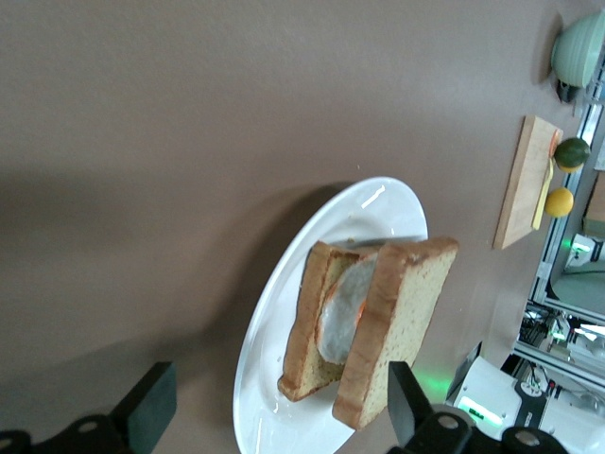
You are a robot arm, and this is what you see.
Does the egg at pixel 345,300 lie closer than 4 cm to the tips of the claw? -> nope
